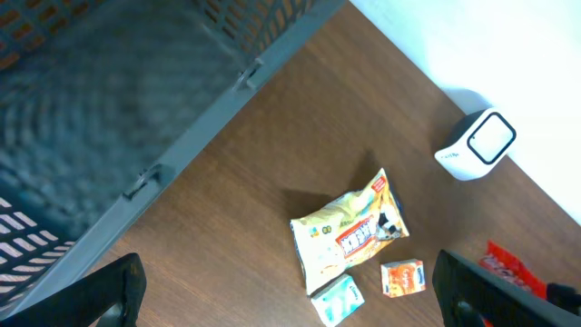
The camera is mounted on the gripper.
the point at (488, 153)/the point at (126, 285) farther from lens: the point at (488, 153)
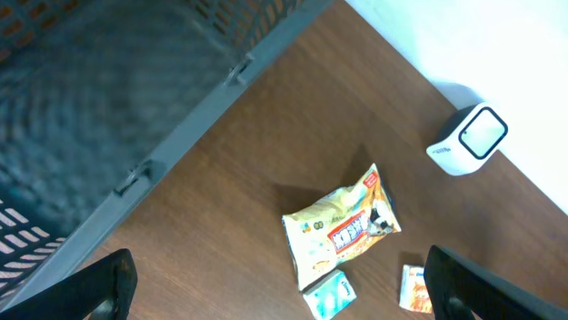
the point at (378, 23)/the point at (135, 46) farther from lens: the point at (378, 23)
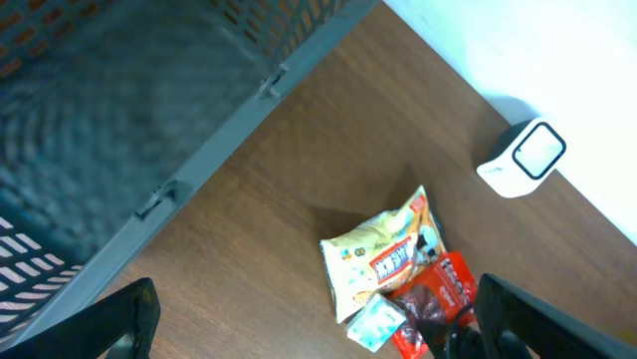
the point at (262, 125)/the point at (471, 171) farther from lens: the point at (471, 171)
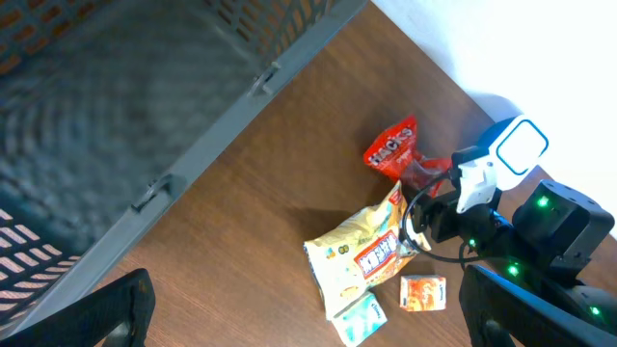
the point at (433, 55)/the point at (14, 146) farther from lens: the point at (433, 55)
